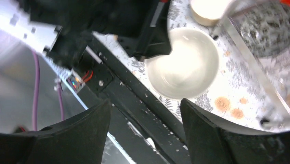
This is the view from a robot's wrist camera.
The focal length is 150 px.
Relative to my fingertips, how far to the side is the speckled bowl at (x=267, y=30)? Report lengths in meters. 0.290m to the right
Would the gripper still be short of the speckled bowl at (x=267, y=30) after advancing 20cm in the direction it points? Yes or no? yes
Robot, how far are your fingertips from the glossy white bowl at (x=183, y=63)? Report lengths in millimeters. 153mm
